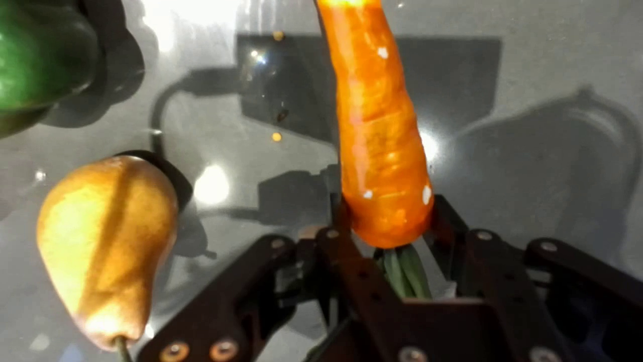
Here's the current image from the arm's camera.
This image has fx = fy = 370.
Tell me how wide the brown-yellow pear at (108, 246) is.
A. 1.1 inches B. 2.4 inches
B

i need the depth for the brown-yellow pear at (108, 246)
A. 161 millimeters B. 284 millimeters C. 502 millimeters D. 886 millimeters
A

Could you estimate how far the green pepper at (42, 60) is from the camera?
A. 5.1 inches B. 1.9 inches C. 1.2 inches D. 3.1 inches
A

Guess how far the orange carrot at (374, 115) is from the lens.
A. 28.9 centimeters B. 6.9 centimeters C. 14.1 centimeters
C

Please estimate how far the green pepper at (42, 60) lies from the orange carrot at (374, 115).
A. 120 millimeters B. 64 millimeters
A

